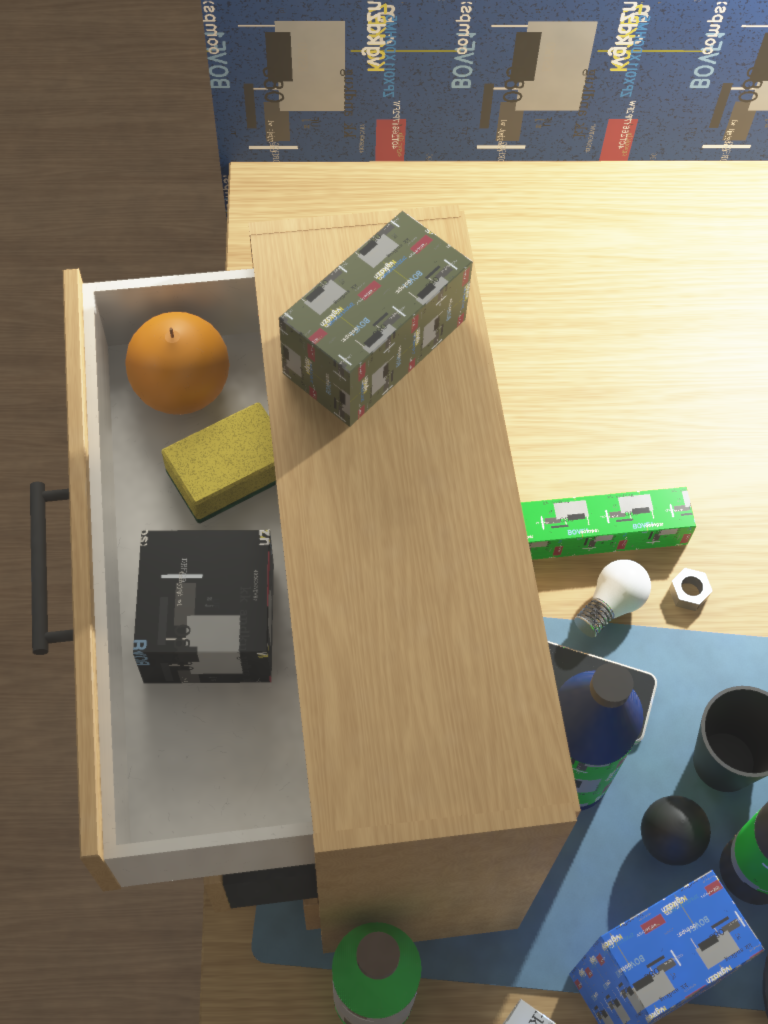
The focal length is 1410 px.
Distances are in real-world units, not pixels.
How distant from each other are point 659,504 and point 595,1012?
1.489 feet

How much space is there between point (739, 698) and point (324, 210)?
0.680 metres

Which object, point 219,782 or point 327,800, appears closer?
point 327,800

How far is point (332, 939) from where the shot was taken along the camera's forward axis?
3.620 ft

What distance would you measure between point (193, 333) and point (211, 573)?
0.641ft

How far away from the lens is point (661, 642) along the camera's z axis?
1.284 m

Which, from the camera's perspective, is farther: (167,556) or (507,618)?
(167,556)

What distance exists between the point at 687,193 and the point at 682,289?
0.423 feet

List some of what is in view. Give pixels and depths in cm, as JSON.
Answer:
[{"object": "cup", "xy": [733, 739], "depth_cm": 123.9}]

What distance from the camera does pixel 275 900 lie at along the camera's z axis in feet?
3.424

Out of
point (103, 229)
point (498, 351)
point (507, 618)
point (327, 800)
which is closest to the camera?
point (327, 800)

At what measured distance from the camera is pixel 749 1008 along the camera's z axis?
3.737 feet

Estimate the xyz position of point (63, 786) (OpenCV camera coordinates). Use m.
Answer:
(-0.488, 0.418, 2.148)

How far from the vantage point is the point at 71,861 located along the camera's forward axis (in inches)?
82.54

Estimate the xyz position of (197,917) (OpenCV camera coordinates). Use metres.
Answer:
(-0.273, 0.593, 2.064)

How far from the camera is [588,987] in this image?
3.630 ft

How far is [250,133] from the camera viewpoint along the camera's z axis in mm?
1495

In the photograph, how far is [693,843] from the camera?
1149 mm
